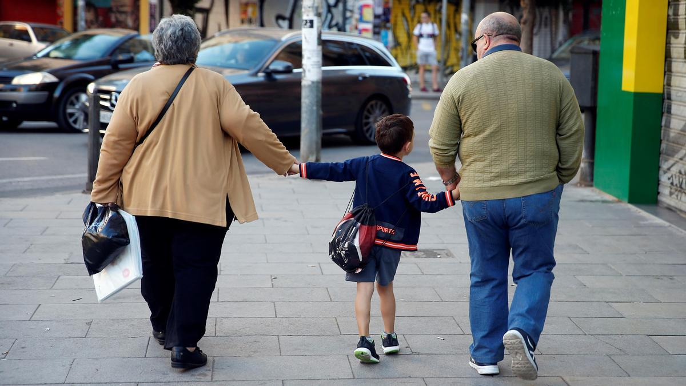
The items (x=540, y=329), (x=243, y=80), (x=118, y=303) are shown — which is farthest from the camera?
(x=243, y=80)

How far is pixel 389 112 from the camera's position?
1363cm

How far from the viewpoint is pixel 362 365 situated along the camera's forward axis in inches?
169

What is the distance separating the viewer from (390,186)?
4207 mm

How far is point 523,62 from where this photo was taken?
3.95 metres

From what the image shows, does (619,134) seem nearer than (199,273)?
No

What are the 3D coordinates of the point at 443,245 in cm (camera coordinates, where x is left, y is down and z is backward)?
(-81, 42, -695)

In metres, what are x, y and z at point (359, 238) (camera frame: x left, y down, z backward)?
(-0.08, 0.22, -4.15)

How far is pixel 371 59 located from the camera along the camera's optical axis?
538 inches

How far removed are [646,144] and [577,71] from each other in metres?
1.56

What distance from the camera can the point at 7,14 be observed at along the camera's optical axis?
28062mm

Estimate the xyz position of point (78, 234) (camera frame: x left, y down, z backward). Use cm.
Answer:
(214, 33, -702)

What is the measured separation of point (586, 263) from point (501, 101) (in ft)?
9.38

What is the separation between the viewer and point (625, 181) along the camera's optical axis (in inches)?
340

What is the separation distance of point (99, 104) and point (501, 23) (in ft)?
19.1

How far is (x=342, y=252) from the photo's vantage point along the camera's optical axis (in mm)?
4164

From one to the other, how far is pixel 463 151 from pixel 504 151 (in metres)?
0.21

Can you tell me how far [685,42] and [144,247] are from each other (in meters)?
5.83

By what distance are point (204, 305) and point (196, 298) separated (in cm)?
6

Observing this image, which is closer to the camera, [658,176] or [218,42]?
[658,176]

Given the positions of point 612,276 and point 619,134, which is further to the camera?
point 619,134

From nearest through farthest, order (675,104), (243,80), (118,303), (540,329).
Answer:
1. (540,329)
2. (118,303)
3. (675,104)
4. (243,80)

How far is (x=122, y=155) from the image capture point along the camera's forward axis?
405cm
